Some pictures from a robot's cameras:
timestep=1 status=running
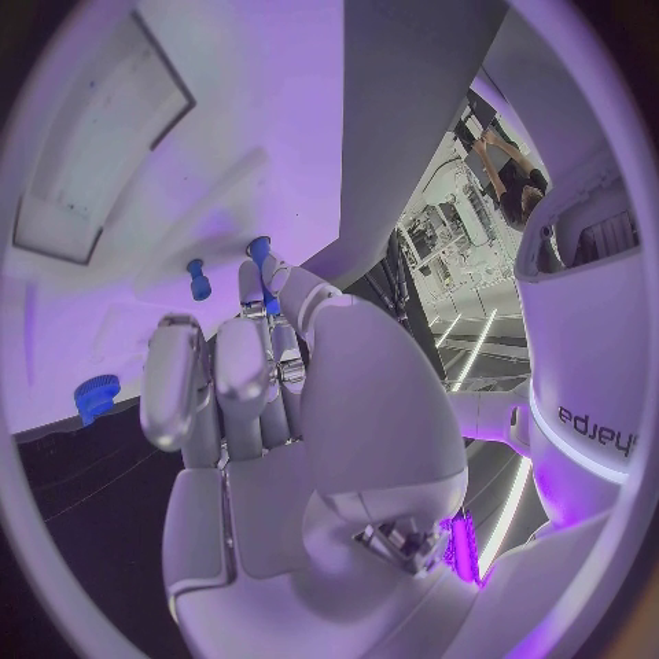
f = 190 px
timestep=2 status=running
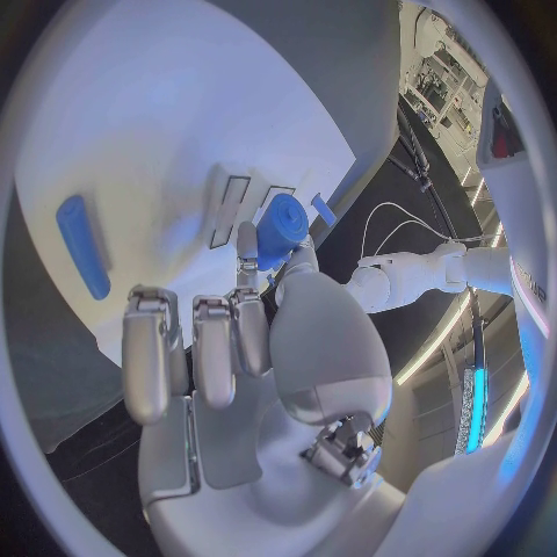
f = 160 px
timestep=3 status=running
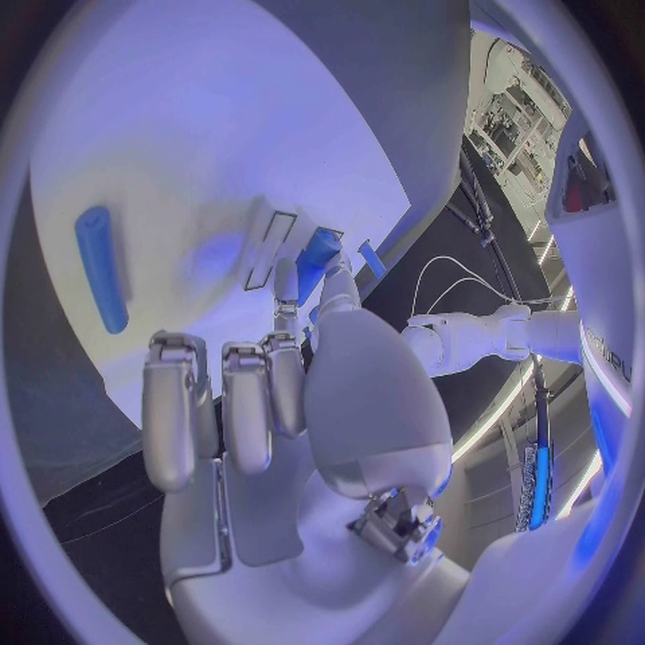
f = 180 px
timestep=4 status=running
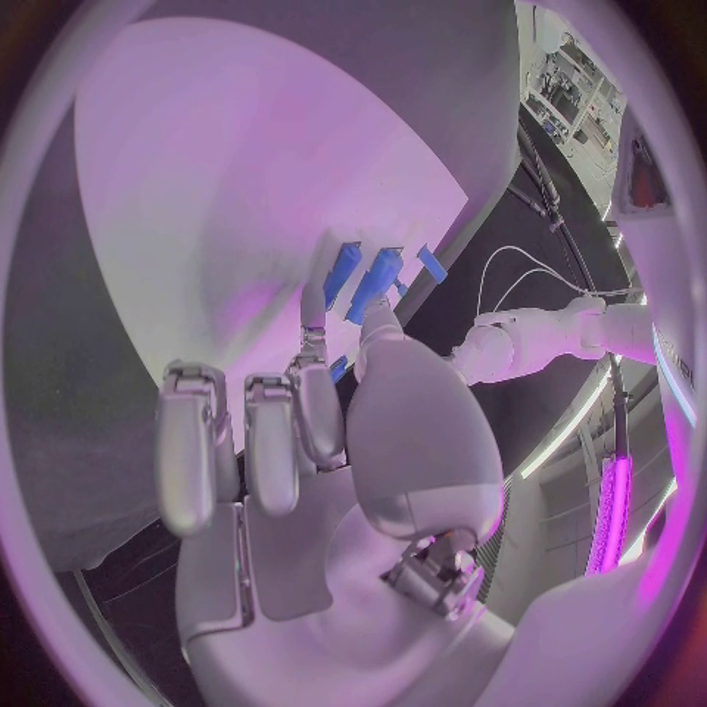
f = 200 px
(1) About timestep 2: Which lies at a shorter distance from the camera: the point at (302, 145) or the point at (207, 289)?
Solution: the point at (302, 145)
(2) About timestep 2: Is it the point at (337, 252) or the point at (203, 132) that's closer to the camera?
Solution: the point at (203, 132)
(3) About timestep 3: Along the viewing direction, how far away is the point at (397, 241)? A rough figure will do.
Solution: 393 mm
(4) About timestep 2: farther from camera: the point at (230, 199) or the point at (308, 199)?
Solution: the point at (308, 199)
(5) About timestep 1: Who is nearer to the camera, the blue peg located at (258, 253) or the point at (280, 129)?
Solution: the point at (280, 129)
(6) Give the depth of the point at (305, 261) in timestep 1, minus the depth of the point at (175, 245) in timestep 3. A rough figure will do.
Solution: 170 mm
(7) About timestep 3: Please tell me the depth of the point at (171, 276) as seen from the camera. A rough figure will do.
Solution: 81 mm
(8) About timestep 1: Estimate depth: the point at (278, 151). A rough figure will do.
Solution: 83 mm
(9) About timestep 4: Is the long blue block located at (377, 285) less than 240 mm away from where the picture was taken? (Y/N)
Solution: Y
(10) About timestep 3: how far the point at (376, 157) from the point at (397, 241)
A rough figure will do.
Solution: 305 mm
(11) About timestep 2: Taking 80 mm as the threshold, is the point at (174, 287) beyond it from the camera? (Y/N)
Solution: Y
